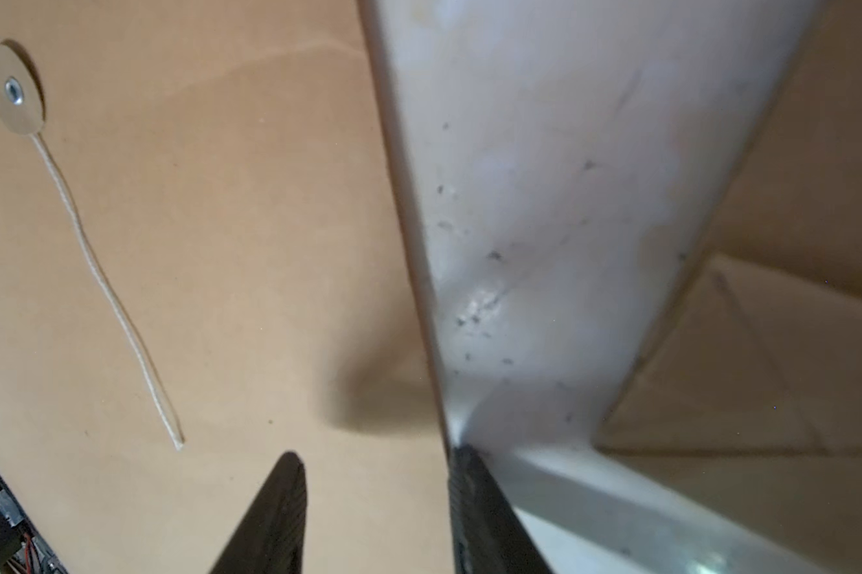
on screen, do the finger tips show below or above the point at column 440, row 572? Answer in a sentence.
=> The finger tips appear above the point at column 440, row 572 in the image.
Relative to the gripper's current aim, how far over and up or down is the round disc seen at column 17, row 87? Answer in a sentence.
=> Before approaching the round disc seen at column 17, row 87, the arm must first move 4.2 inches left and 2.5 inches up.
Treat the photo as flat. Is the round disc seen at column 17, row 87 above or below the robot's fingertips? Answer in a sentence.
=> In the photo, the round disc seen at column 17, row 87 is above the robot's fingertips.
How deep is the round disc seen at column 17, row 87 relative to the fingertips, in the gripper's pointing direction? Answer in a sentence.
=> The forward offset of the round disc seen at column 17, row 87 from the gripper's fingertips along the tool axis is 2.7 inches.
